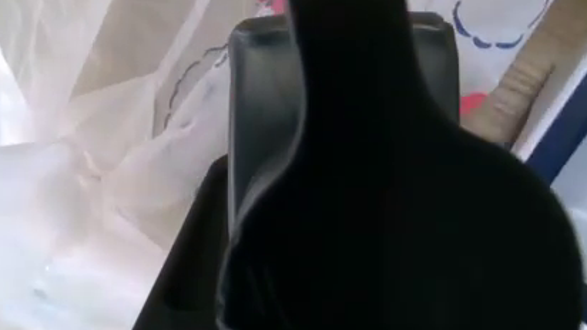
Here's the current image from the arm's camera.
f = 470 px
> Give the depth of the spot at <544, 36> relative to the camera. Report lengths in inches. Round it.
8 inches
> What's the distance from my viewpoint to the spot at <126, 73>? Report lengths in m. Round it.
0.26 meters
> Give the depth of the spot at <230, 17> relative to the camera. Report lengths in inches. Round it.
10 inches
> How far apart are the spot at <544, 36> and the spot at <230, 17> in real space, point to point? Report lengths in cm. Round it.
16 centimeters
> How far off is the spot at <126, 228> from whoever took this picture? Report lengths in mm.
243 millimeters
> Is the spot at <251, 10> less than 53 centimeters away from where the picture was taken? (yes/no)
Yes
